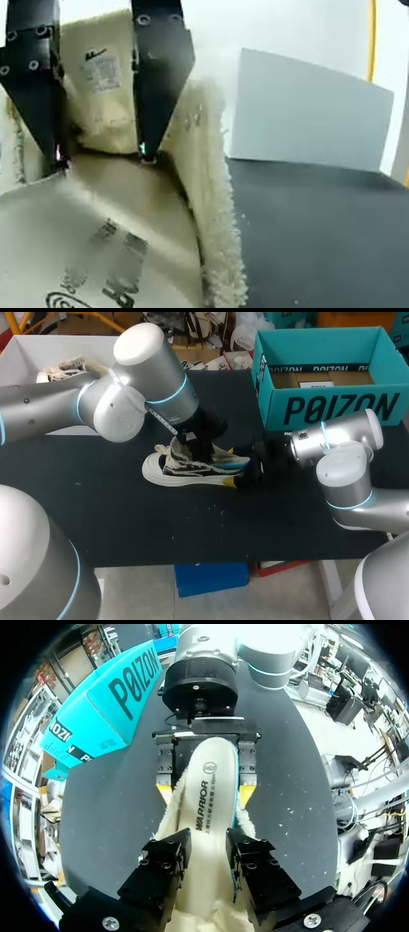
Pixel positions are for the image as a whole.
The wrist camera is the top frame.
Q1. Depth of point column 180, row 94 from the viewer in centimetres?
A1. approximately 10.7 cm

Q2. Out of point column 53, row 171 and point column 281, row 290, which is closer in?
A2. point column 53, row 171

Q3. Report the depth value at point column 143, row 125. Give it in centimetres.
A3. approximately 10.4 cm

